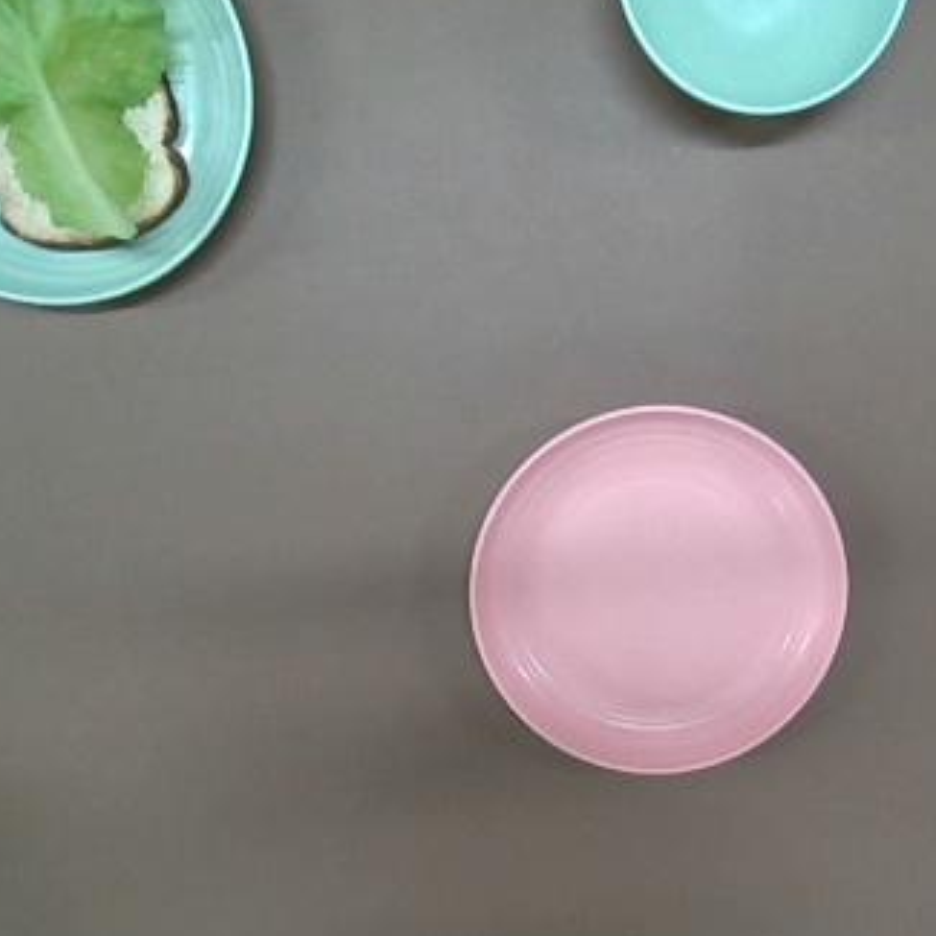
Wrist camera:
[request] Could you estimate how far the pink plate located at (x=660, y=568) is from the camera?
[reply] 0.603m
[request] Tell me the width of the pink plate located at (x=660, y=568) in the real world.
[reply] 0.196m
